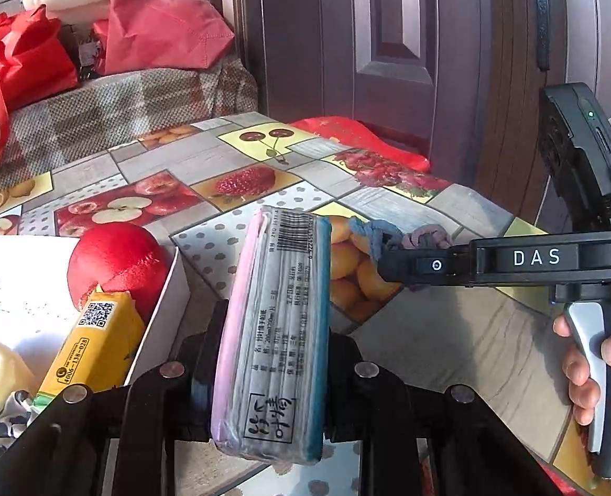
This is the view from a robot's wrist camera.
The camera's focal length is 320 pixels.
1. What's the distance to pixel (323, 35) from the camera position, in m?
Around 0.694 m
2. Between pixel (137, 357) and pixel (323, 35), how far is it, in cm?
Around 82.7 cm
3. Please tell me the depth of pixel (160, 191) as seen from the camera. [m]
Around 0.341 m
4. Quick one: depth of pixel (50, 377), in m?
Around 0.092 m
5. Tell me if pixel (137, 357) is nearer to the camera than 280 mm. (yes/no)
Yes
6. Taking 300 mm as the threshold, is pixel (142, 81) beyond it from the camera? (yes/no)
Yes
